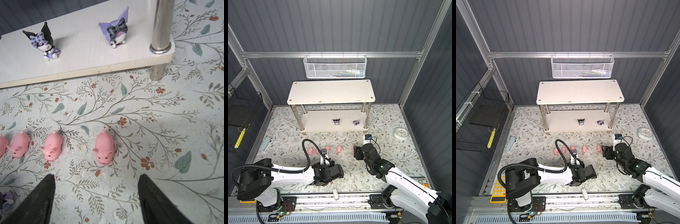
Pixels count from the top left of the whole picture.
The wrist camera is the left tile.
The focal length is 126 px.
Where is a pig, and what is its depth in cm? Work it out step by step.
Position in the image: (104, 147)
Opposite edges: (95, 144), (115, 151)
Size in the image = √((115 − 95)² + (151 − 144)²) = 21 px
Real size ≈ 3.3 cm
Depth = focal length × real size / size in the image = 126 × 3.3 / 21 = 19.8 cm
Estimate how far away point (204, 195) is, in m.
0.16
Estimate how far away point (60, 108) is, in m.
0.29
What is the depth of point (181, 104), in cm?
21.4
